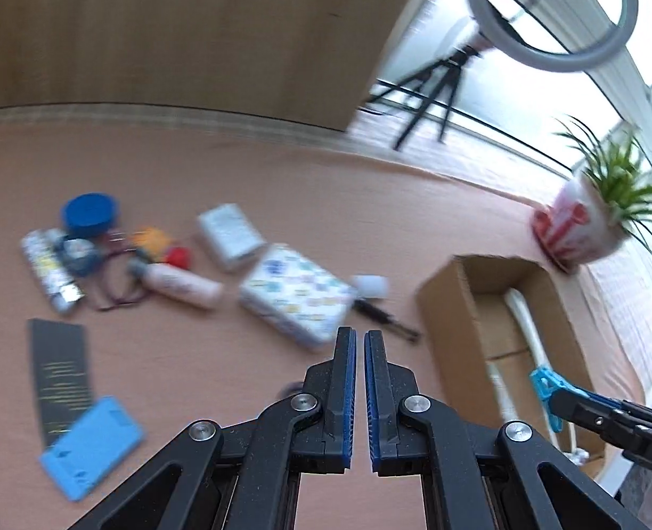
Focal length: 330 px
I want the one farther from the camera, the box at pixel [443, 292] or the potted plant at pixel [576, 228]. The potted plant is more distant.
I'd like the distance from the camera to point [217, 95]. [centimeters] Close to 33.7 cm.
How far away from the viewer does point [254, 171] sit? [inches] About 12.6 in.
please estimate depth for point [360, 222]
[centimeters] It's about 33.8 cm away.
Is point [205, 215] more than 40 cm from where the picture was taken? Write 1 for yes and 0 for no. 0
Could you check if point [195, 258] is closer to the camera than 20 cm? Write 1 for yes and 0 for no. 0
